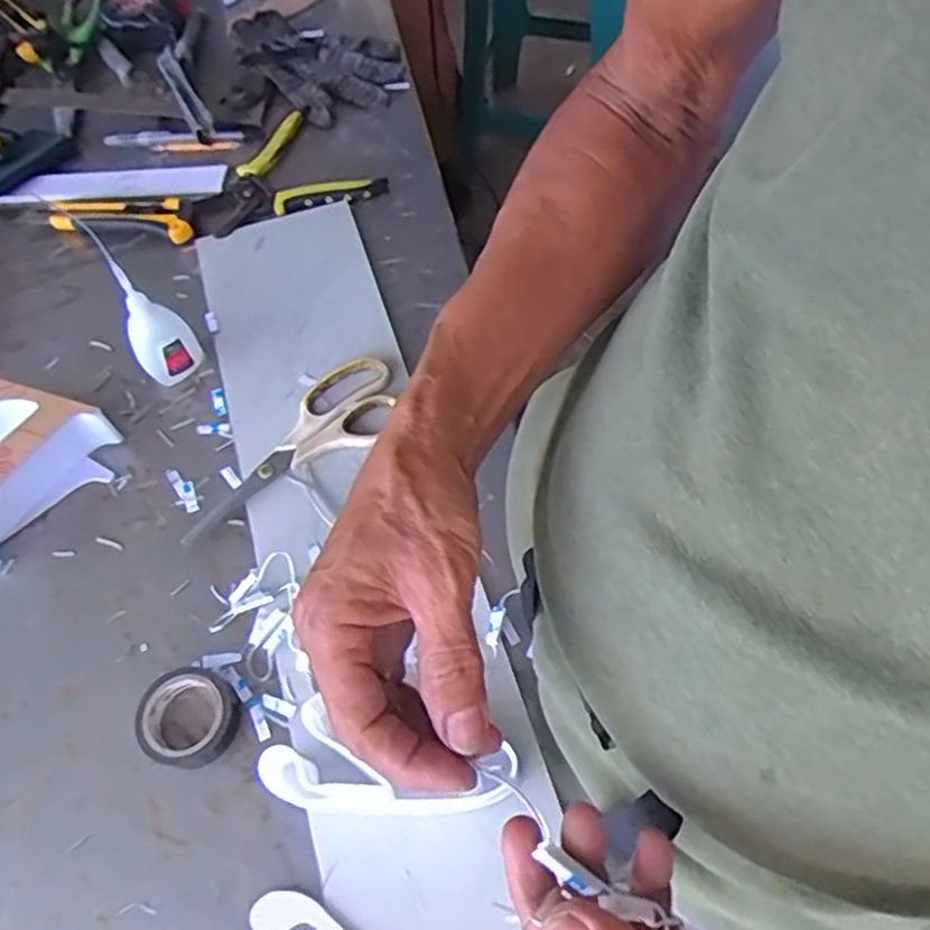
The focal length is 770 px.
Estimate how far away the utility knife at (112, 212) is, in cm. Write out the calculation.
Opposite edges: (48, 222), (190, 222)
Real size across the line of sight ≈ 12.6 cm
Apparent size = 190 - 48 = 142 px
Distance from the camera = focal length * real size / apparent size = 770 * 12.6 / 142 = 68.3 cm
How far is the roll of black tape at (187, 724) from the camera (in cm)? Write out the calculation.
Opposite edges: (134, 718), (240, 718)
Real size across the line of sight ≈ 6.4 cm
Apparent size = 240 - 134 = 106 px
Distance from the camera = focal length * real size / apparent size = 770 * 6.4 / 106 = 46.5 cm
